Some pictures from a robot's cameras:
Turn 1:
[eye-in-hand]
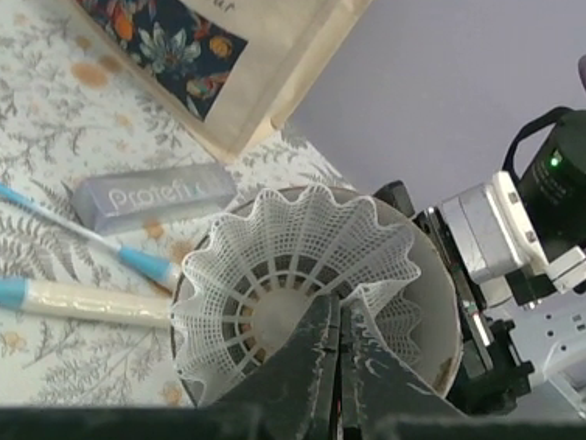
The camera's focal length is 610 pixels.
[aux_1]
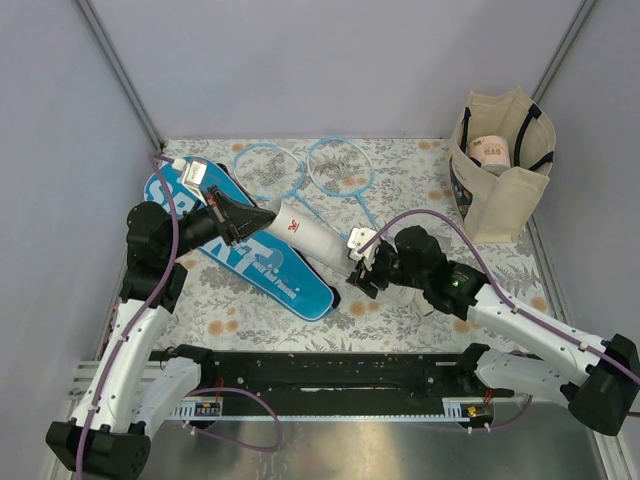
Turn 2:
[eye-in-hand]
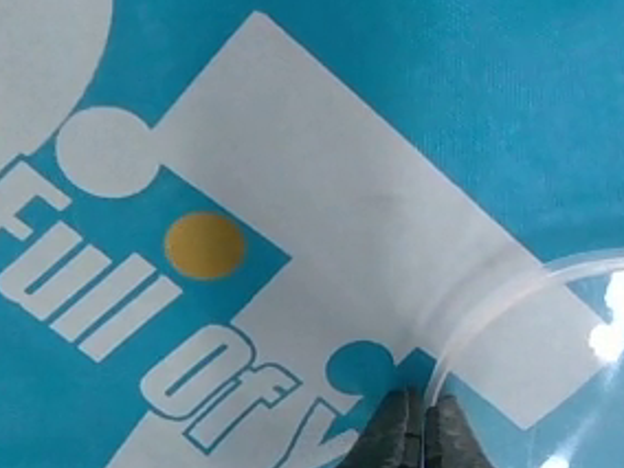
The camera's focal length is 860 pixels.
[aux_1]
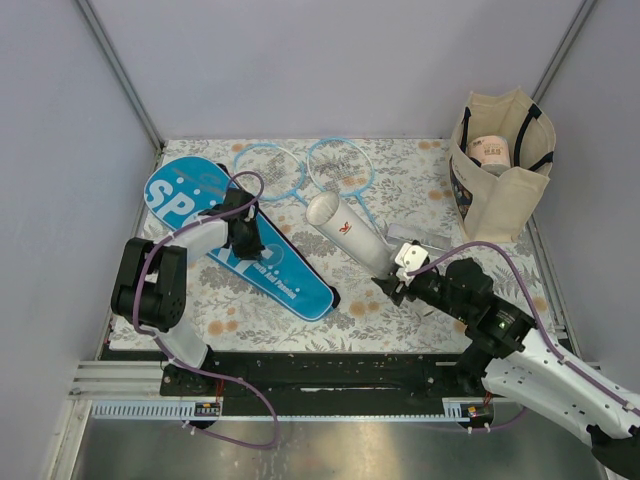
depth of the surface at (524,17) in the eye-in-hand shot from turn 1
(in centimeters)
73.6 cm
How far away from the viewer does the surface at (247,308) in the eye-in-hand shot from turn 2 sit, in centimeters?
13.2 cm
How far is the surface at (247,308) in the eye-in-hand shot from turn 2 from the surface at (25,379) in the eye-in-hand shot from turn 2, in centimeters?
3.4 cm
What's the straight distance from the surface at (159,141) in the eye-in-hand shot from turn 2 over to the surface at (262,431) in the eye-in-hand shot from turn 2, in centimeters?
5.1 cm
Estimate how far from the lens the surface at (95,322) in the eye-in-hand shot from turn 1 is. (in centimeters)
52.2 cm
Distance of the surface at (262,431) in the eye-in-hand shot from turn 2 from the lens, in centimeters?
14.2 cm
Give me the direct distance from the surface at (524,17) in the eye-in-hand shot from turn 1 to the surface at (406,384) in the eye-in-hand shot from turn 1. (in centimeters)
75.6 cm
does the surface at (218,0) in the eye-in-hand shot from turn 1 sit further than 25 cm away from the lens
yep
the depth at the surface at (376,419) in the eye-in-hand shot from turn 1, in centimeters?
7.4 cm
